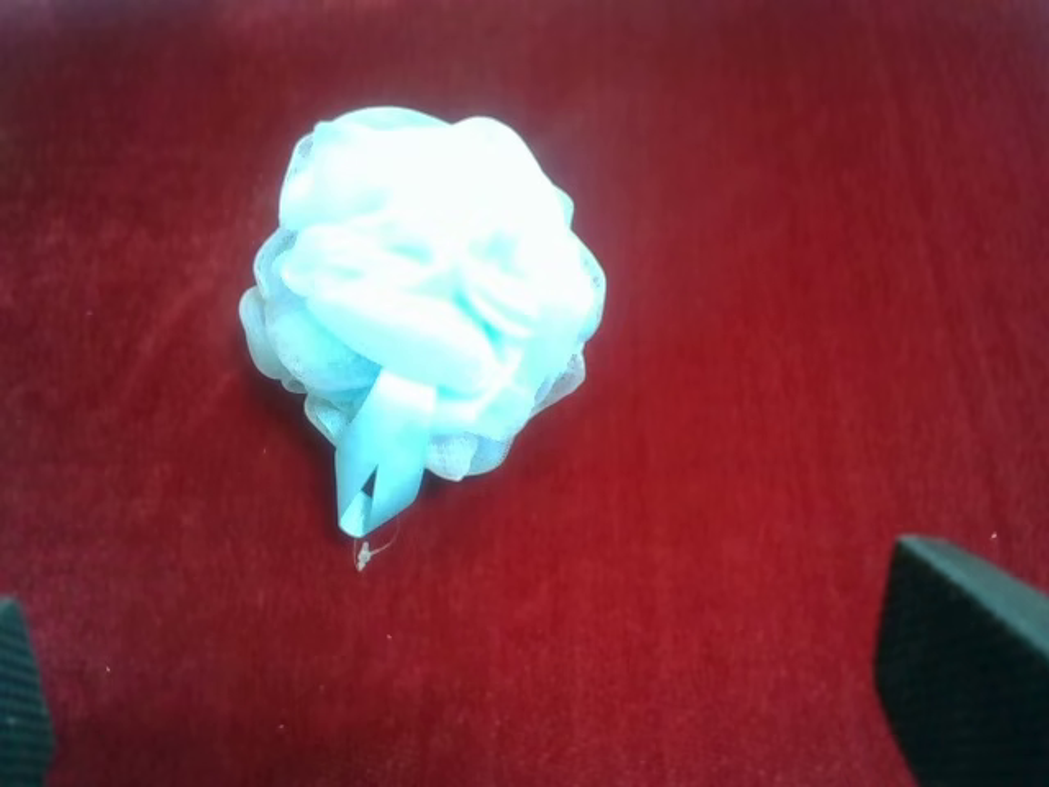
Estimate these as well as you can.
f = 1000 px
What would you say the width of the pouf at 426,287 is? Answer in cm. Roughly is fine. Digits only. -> 14
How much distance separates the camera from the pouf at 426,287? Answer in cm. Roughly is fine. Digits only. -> 34
